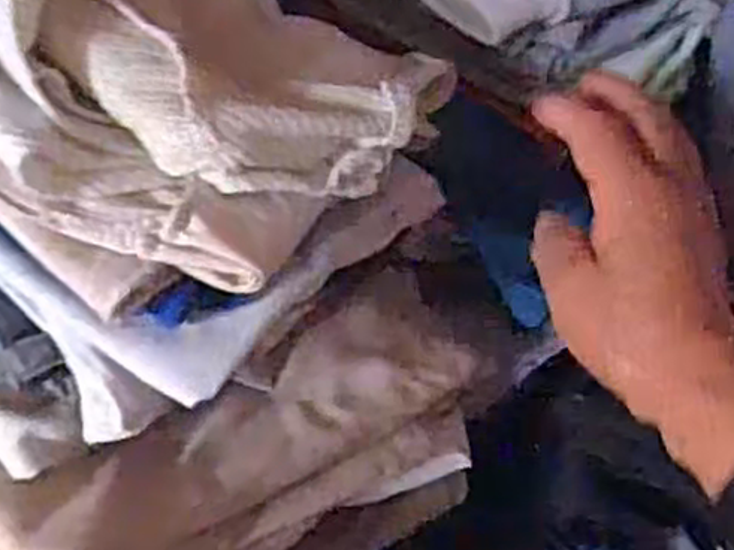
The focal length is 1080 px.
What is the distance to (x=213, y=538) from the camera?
37.6 cm

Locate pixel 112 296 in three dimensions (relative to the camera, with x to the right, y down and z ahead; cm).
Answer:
(-7.5, 0.6, 32.8)

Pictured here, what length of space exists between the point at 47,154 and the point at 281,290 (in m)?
0.089

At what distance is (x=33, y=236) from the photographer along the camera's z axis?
333 mm

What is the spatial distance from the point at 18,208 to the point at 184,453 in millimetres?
110

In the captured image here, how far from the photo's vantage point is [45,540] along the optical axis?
337mm

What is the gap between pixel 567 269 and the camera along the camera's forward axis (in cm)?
39.8

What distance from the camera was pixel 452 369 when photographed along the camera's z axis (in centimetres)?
45.4

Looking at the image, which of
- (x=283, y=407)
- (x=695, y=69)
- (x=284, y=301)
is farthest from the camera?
(x=695, y=69)

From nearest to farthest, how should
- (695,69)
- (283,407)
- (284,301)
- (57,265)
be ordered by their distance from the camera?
1. (57,265)
2. (284,301)
3. (283,407)
4. (695,69)

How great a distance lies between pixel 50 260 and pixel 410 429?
0.166 m

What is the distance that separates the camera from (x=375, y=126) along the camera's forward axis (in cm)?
36.6

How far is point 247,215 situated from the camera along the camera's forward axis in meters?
0.338

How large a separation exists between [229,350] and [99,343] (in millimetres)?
40

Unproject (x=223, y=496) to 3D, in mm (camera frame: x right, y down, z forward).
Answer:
(-49, 75, 379)

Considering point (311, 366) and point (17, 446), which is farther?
point (311, 366)

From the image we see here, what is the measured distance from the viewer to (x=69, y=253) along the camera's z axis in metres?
0.332

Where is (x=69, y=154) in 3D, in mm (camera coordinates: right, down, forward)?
(-92, -37, 340)

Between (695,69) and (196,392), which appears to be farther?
(695,69)

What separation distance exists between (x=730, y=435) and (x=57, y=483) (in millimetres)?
221

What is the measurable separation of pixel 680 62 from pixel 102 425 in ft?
1.192

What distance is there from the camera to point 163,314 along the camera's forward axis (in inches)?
13.59

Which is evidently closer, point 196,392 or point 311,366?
point 196,392
